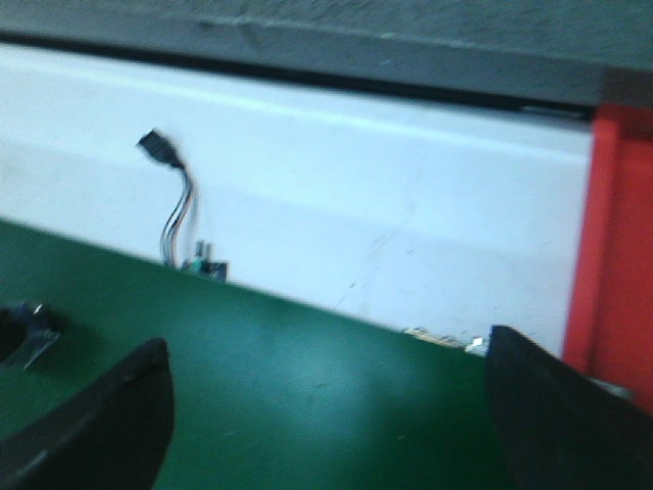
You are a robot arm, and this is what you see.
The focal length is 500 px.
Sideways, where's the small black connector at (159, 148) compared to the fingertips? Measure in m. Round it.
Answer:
left 0.13
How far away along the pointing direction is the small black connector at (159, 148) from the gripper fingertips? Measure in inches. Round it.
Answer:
12
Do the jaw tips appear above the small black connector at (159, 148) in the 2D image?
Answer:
no
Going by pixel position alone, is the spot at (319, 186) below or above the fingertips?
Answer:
above
